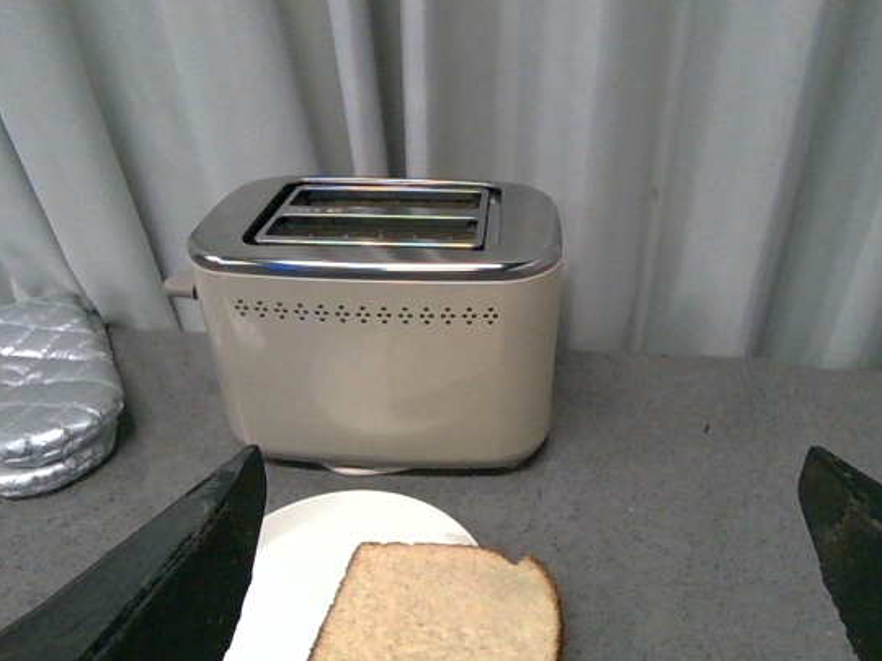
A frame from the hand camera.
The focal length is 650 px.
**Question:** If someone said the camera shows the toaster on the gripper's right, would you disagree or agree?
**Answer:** disagree

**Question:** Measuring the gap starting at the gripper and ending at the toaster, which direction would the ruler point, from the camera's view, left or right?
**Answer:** left

